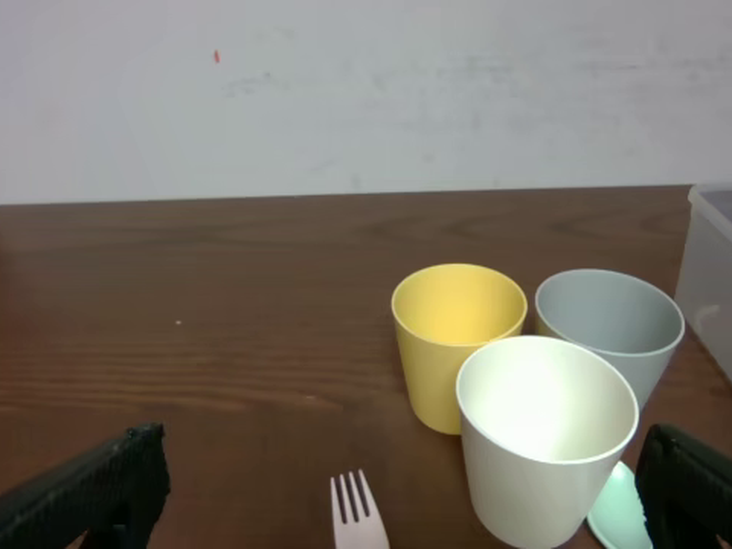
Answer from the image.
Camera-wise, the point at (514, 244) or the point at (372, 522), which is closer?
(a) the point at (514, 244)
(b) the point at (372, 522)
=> (b) the point at (372, 522)
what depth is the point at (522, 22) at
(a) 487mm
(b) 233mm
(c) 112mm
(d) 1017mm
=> (a) 487mm
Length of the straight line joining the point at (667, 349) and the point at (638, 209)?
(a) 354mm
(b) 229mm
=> (a) 354mm
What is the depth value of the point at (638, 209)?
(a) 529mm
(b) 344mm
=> (a) 529mm
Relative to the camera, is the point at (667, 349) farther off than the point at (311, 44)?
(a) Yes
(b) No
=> (b) No
